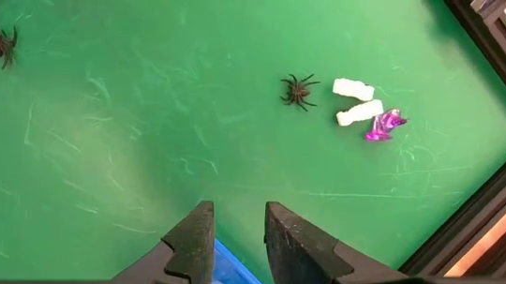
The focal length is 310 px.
1. Looking at this image, would you say the small white trinket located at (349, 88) sits within 10 centimetres of the gripper's fingertips in a direct line?
no
2. How far should the small white trinket located at (349, 88) move left/right, up/down and forward/back, in the camera's frame, to reach where the small black spider located at (297, 93) is? Use cm.
left by 4.1 centimetres, then down by 0.3 centimetres, then forward by 0.5 centimetres
